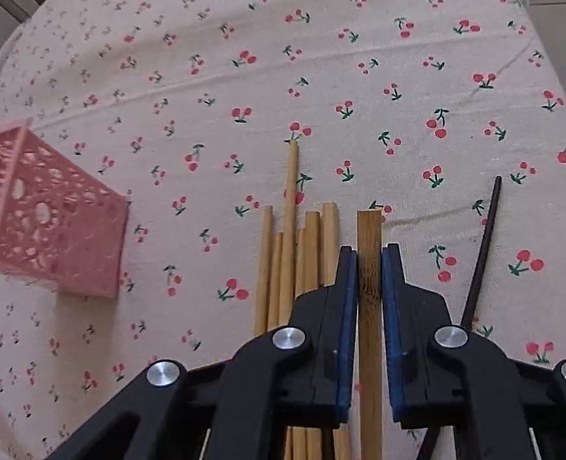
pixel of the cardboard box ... Not found
foreground pick, the spot at column 138, row 386 vs the black chopstick at pixel column 482, row 246 ... spot at column 138, row 386
